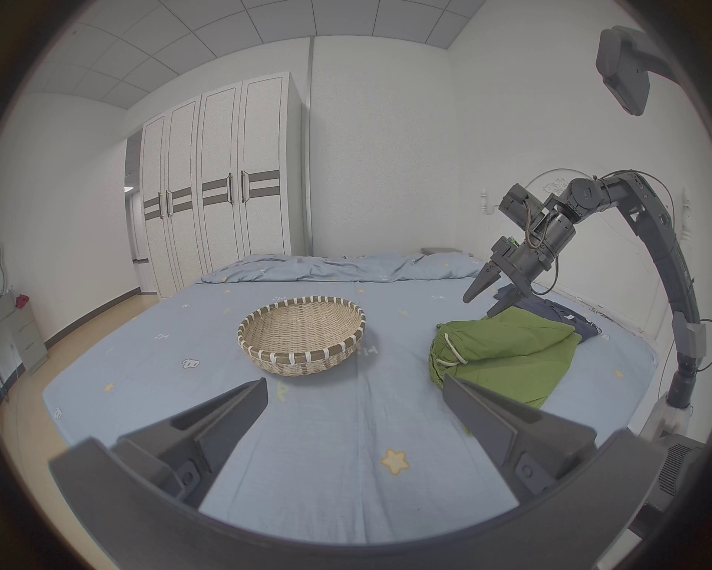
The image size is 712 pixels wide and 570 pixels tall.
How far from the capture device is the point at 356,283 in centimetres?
87.5

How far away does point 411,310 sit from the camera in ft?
2.021

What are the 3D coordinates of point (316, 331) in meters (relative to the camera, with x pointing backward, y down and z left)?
(-0.488, 0.121, 0.103)

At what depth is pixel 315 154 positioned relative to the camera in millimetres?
1614

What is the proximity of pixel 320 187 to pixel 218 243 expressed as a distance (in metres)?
1.054

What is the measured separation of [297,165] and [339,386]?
5.805 feet

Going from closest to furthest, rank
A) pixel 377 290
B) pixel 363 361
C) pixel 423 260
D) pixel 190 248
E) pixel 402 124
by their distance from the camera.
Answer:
pixel 363 361 → pixel 377 290 → pixel 423 260 → pixel 190 248 → pixel 402 124

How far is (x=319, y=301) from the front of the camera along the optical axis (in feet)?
1.722

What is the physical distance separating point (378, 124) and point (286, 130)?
96.1 cm

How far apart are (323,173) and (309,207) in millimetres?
364

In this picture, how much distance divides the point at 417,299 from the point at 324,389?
49.6cm

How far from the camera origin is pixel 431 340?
0.450 m

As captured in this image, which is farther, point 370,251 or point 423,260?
point 370,251

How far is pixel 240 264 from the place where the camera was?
1.084 m

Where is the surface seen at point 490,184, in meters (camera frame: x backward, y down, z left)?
(-1.216, -0.789, -1.060)

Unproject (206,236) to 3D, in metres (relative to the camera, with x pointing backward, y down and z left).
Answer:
(-1.303, -0.399, 1.227)

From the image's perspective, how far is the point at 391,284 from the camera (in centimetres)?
85.3

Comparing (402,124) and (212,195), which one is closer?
(212,195)

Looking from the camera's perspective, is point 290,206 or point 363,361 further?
point 290,206

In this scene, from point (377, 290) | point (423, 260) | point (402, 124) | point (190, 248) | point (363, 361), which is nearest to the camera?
point (363, 361)

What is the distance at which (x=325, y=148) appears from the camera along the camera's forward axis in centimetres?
160.4

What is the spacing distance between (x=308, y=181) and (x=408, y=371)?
1859 mm

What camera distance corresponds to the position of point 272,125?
1.084m
